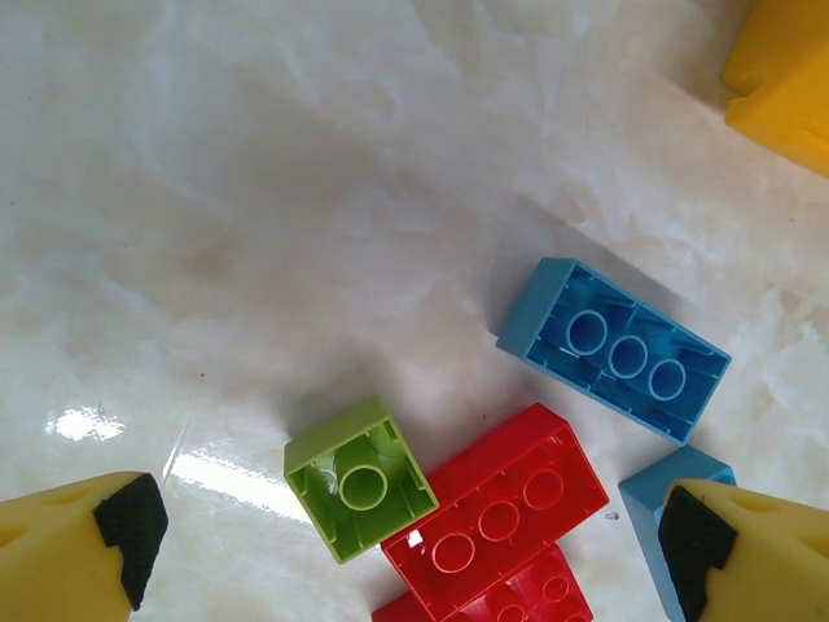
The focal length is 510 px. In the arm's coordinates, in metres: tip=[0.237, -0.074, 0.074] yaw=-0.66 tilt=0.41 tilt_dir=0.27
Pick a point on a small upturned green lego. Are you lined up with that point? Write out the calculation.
Small upturned green lego: pixel (360, 477)
Where the gripper would land: (364, 416)
Error right in the image: about -0.001 m
Error up in the image: about -0.018 m
Image right, in the arm's axes = (cos(yaw), sin(yaw)) = (cos(-0.66), sin(-0.66)) = (0.790, -0.613)
Image up, in the arm's axes = (-sin(yaw), cos(yaw)) = (0.613, 0.790)
Move = error right * image right + error up * image up = -0.001 * (0.790, -0.613) + (-0.018) * (0.613, 0.790) = (-0.012, -0.014) m
Target = tip + move = (0.237, -0.074) + (-0.012, -0.014) = (0.225, -0.088) m
Distance to move = sqrt((-0.012)^2 + (-0.014)^2) = 0.018 m
Lined up (within 0.02 m)? 0.018 < 0.02, so yes
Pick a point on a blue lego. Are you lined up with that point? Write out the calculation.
Blue lego: pixel (615, 347)
Where the gripper would land: (364, 416)
Error right in the image: about 0.076 m
Error up in the image: about 0.017 m
Image right, in the arm's axes = (cos(yaw), sin(yaw)) = (cos(-0.66), sin(-0.66)) = (0.790, -0.613)
Image up, in the arm's axes = (-sin(yaw), cos(yaw)) = (0.613, 0.790)
Move = error right * image right + error up * image up = 0.076 * (0.790, -0.613) + 0.017 * (0.613, 0.790) = (0.070, -0.033) m
Target = tip + move = (0.237, -0.074) + (0.070, -0.033) = (0.307, -0.107) m
Distance to move = sqrt(0.070^2 + (-0.033)^2) = 0.077 m
Lined up (within 0.02 m)? 0.077 >= 0.02, so no
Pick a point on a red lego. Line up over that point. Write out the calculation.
Red lego: pixel (499, 512)
Where the gripper would land: (364, 416)
Error right in the image: about 0.040 m
Error up in the image: about -0.032 m
Image right, in the arm's axes = (cos(yaw), sin(yaw)) = (cos(-0.66), sin(-0.66)) = (0.790, -0.613)
Image up, in the arm's axes = (-sin(yaw), cos(yaw)) = (0.613, 0.790)
Move = error right * image right + error up * image up = 0.040 * (0.790, -0.613) + (-0.032) * (0.613, 0.790) = (0.012, -0.050) m
Target = tip + move = (0.237, -0.074) + (0.012, -0.050) = (0.249, -0.124) m
Distance to move = sqrt(0.012^2 + (-0.050)^2) = 0.051 m
Already lined up (within 0.02 m)? 0.051 >= 0.02, so no
